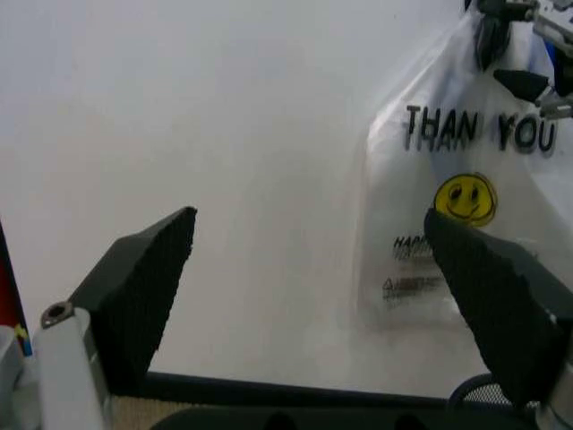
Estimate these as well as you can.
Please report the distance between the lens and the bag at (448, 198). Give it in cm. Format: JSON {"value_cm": 44.1}
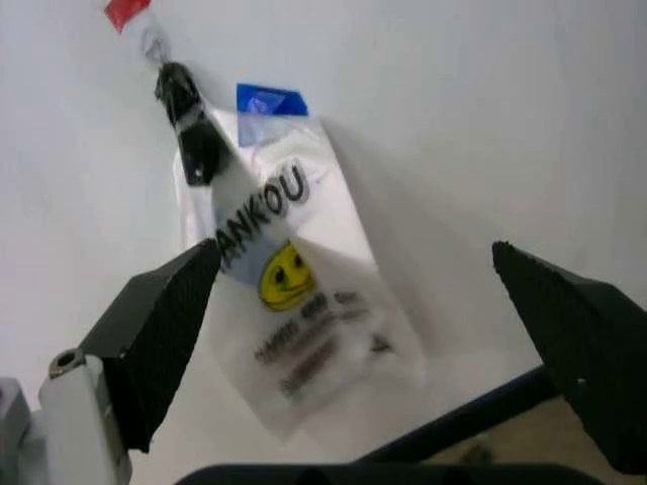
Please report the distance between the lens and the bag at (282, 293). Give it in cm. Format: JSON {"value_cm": 48.2}
